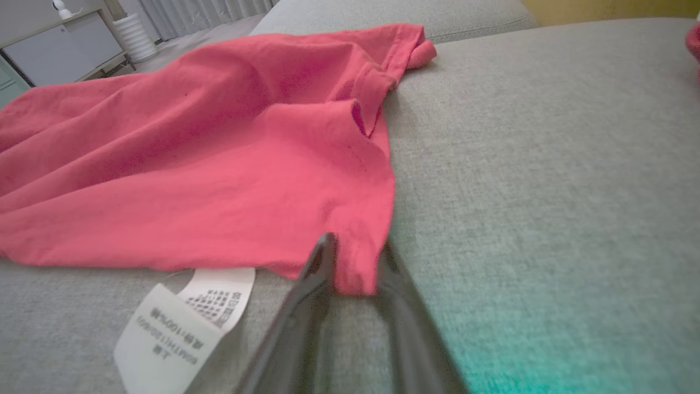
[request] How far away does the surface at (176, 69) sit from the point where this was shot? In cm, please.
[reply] 15.1 centimeters
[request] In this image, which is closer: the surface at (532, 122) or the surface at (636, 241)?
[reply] the surface at (636, 241)
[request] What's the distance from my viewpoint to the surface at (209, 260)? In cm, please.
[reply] 10.4 centimeters
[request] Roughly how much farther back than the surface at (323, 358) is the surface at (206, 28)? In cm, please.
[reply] 289.0 centimeters
